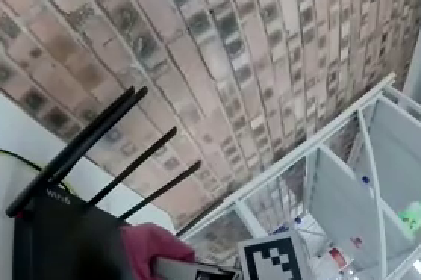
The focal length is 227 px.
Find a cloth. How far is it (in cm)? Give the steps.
Pixel: (146, 248)
Edges: (129, 260), (182, 241)
Span in pixels = sqrt((182 - 129)^2 + (260 - 241)^2) = 56 px
Actual span: about 7.7 cm
Distance = focal length * actual span / span in pixels = 227 * 7.7 / 56 = 31.2 cm
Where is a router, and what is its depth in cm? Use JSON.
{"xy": [52, 246], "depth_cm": 22.8}
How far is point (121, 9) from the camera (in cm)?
36.7
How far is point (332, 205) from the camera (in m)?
1.144
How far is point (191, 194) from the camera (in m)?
0.877
